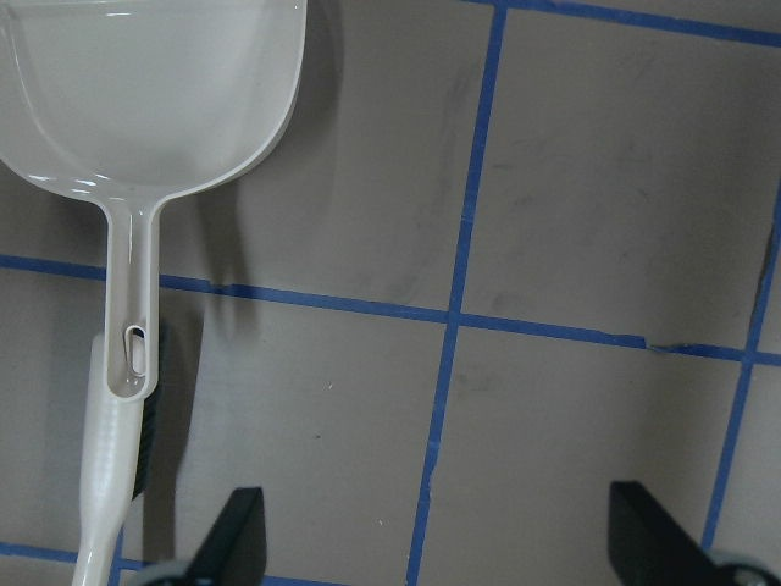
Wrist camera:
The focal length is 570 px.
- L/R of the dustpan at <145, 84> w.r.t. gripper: left
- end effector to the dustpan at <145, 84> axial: 0.275 m
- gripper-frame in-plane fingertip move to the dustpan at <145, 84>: left by 0.196 m / up by 0.185 m
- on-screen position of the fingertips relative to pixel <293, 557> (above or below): above
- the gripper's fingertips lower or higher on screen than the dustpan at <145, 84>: lower
